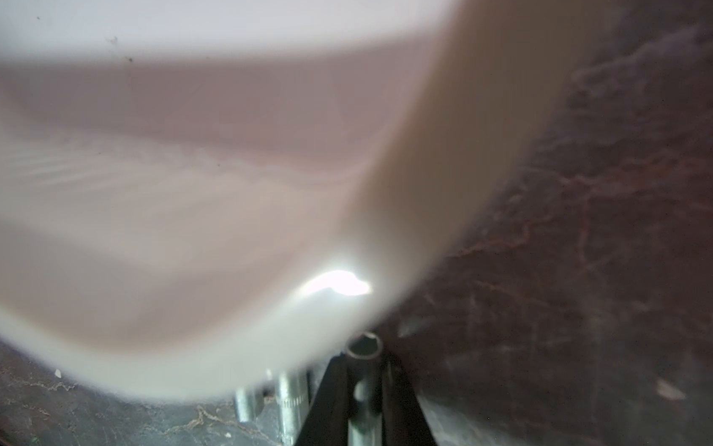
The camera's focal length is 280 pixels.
Give me the direct distance from point (473, 428) to point (163, 29). [centimeters] -> 15.2 cm
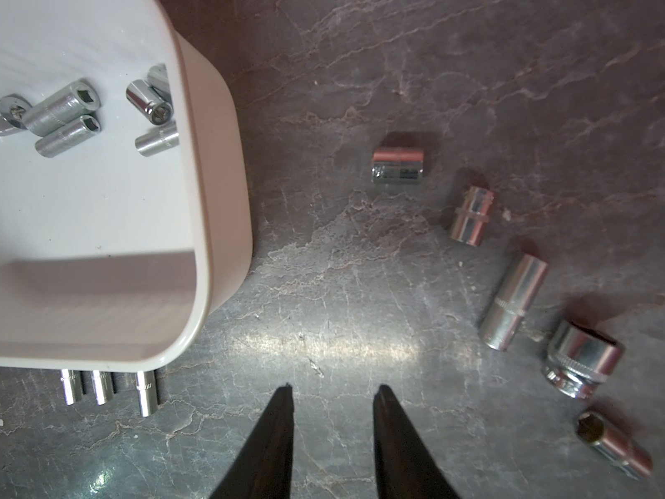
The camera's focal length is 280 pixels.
Give me the direct distance from point (634, 443) to point (60, 70). [centimeters] -> 38.2 cm
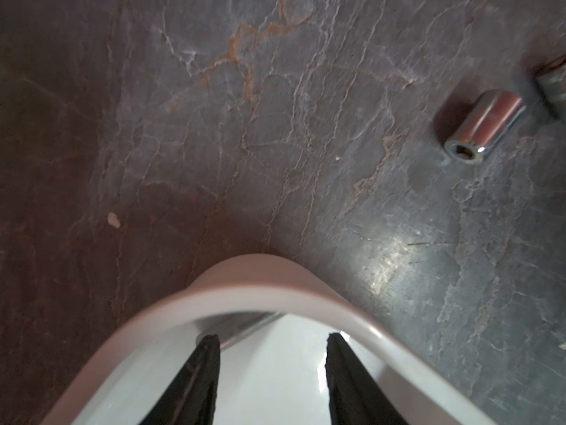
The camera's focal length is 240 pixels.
Give me the direct distance from point (422, 215) to point (432, 300). [centimeters] -> 4.3 cm
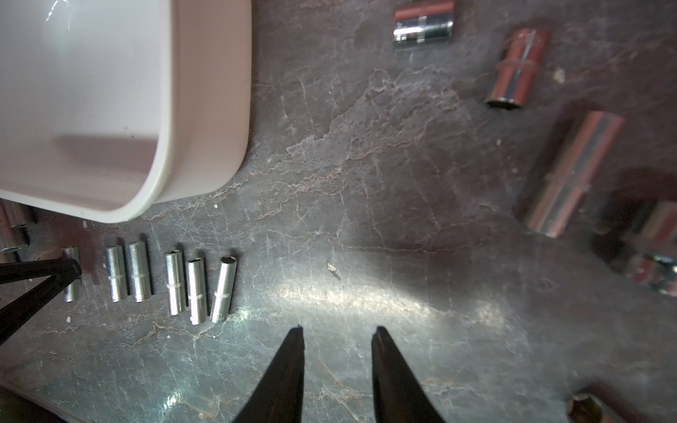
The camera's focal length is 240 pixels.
Give me the direct distance from point (270, 355) to point (607, 226). [centimeters] -> 20.1 cm
